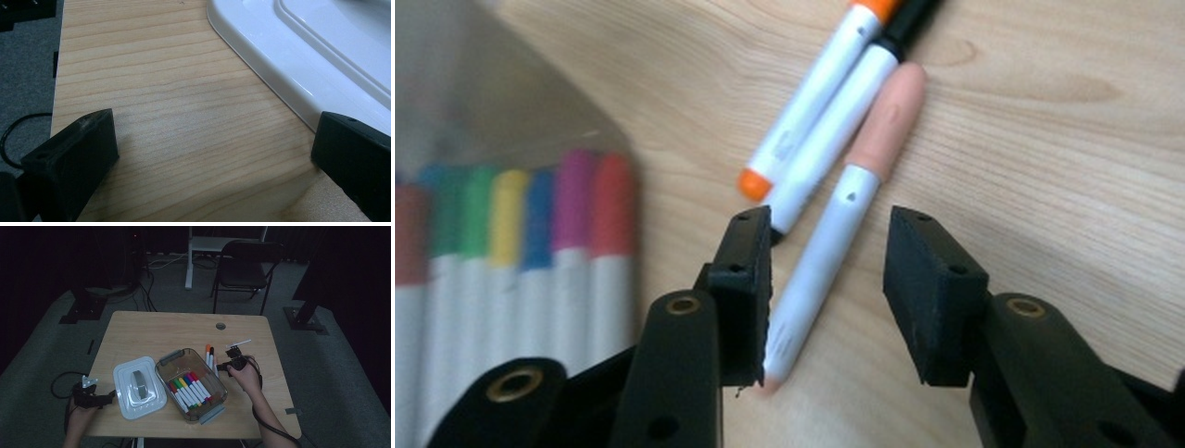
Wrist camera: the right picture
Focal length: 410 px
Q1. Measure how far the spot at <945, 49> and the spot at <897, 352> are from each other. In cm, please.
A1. I'd say 12.2 cm.

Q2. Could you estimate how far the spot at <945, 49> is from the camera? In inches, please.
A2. Maybe 6.5 in.

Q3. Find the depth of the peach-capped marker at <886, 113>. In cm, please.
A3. About 15.1 cm from the camera.

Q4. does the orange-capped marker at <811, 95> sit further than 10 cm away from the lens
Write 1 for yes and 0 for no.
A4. 1

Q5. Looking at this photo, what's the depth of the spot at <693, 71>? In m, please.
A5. It's roughly 0.198 m from the lens.

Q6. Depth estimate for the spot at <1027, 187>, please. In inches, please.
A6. The camera is 5.8 in from the spot at <1027, 187>.

